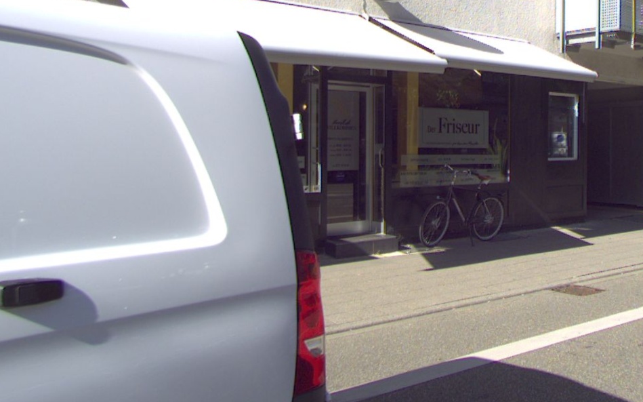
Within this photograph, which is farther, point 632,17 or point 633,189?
point 633,189

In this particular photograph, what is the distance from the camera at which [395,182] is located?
9.71 meters

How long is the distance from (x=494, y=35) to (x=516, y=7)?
105 cm

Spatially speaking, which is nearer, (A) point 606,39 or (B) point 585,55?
(A) point 606,39

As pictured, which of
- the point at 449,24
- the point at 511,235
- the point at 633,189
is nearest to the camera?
the point at 449,24

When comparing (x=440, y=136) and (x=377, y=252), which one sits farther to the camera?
(x=440, y=136)

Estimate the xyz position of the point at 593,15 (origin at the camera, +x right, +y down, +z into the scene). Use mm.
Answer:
(4706, -3057, 10861)

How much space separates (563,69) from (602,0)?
232cm

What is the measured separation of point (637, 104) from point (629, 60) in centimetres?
211

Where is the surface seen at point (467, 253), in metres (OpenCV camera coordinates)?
(2.07, 0.70, 9.23)

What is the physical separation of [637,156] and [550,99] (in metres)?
4.60

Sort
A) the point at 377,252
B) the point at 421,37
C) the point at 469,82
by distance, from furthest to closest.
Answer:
the point at 469,82 > the point at 377,252 > the point at 421,37

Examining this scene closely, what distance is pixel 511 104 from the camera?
1097 centimetres

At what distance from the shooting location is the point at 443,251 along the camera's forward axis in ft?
30.8

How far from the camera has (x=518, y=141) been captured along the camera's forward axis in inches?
436

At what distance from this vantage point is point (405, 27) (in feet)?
29.0

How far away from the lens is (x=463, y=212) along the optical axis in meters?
10.00

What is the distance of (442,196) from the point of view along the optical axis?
32.0 ft

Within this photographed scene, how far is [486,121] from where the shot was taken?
10535 millimetres

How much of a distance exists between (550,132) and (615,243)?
89.9 inches

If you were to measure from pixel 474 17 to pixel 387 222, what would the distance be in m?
3.55

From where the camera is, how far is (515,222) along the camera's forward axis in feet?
36.3

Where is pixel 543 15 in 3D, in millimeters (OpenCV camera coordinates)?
(3954, -3130, 11296)
